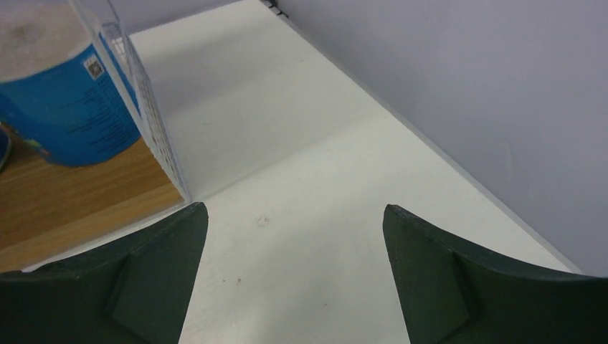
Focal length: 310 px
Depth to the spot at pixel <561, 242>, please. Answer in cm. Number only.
28.1
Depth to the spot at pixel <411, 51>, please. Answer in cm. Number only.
34.5
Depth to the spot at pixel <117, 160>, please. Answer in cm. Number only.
30.0
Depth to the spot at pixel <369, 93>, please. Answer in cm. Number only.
39.1
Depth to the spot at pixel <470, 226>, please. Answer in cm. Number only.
26.0
